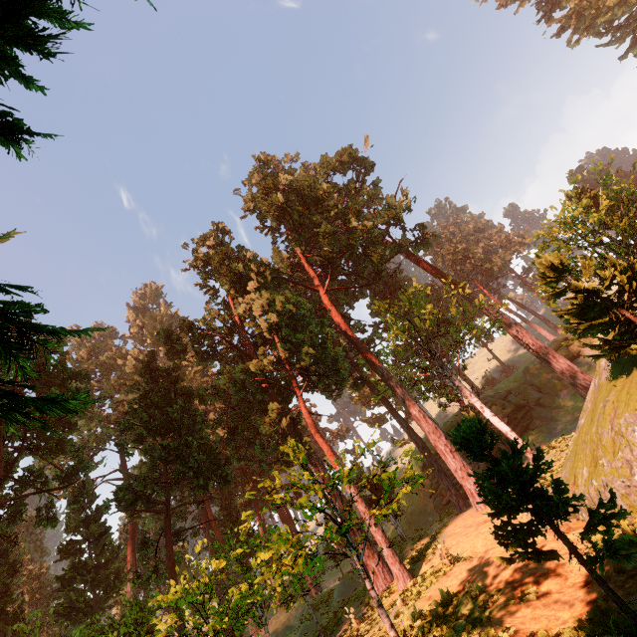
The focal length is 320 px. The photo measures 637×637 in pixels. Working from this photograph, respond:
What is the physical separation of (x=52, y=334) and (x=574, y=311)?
41.6 feet

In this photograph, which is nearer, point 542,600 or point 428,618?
point 542,600

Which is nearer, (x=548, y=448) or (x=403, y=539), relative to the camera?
(x=548, y=448)

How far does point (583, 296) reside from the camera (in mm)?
9477

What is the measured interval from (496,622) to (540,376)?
39.7 m

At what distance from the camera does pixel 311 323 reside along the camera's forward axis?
24312 mm

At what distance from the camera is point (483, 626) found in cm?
739

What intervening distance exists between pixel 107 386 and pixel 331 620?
4978 cm

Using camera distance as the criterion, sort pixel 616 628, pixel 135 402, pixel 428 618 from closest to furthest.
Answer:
pixel 616 628 < pixel 428 618 < pixel 135 402

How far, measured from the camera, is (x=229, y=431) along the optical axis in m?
26.1

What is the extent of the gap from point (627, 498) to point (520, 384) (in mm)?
37972

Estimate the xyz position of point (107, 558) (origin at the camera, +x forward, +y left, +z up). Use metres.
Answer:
(35.44, 23.42, -26.74)

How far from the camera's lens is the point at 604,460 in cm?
854

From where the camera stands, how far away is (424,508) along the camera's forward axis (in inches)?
1436

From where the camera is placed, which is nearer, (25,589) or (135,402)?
(135,402)

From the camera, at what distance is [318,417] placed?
57.8 m

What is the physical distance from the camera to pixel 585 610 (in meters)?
6.11

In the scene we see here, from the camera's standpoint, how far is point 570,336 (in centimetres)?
4031

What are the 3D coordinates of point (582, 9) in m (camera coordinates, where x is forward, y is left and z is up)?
(47.00, -39.00, 45.60)

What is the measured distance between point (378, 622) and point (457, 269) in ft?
184

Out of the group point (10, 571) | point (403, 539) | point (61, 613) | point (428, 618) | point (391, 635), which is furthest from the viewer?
point (10, 571)

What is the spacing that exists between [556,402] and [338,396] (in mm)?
26136

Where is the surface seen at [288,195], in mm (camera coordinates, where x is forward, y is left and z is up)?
(35344, 3369, 13640)
